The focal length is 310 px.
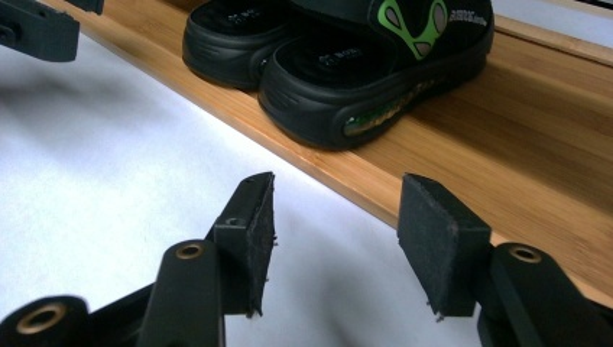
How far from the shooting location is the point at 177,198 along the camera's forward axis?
0.15 meters

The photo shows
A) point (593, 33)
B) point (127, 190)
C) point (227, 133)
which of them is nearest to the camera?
point (127, 190)

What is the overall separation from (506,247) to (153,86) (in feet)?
0.70

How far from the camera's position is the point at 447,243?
72 mm

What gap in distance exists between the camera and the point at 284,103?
0.496ft

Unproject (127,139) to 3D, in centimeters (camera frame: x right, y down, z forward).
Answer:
(-10.2, -2.0, 17.9)

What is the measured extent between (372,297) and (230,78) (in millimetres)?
140

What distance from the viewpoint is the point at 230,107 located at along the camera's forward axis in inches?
7.13

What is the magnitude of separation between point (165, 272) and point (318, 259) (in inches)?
3.32

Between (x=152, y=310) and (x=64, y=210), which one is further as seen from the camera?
(x=64, y=210)

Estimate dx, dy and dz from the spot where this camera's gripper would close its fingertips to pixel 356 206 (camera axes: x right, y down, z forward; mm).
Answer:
(16, 7, 40)

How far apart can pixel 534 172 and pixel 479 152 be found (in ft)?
0.09

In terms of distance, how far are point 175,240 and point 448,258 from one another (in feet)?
0.38

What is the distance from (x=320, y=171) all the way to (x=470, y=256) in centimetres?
9.1

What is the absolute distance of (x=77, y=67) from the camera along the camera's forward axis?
8.71 inches

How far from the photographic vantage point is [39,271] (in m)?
0.13

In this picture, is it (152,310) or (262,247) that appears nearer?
(152,310)

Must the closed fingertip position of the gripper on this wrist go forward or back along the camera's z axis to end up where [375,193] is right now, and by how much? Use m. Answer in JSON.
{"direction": "forward", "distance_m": 0.034}

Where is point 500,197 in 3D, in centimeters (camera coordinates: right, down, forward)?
(9.5, 1.1, 15.1)

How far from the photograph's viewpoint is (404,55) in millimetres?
153

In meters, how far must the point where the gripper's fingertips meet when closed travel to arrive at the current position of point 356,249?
0.04

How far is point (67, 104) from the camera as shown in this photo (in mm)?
196

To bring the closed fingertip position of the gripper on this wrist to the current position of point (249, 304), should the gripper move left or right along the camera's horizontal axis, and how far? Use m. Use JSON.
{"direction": "left", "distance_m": 0.022}

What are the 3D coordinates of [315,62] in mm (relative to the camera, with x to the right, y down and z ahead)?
(6, -57, 161)

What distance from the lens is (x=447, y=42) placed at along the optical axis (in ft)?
0.58

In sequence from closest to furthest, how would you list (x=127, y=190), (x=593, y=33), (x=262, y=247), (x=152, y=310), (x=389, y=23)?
(x=152, y=310) < (x=262, y=247) < (x=389, y=23) < (x=127, y=190) < (x=593, y=33)
